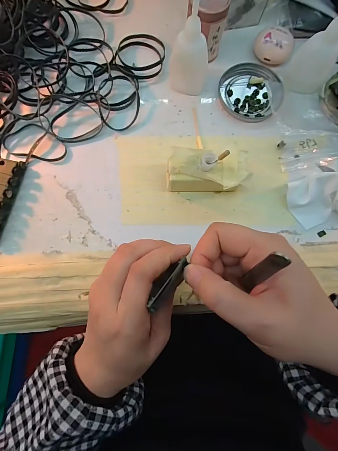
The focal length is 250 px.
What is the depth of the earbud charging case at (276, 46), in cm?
31.9
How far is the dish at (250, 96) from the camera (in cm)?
31.4
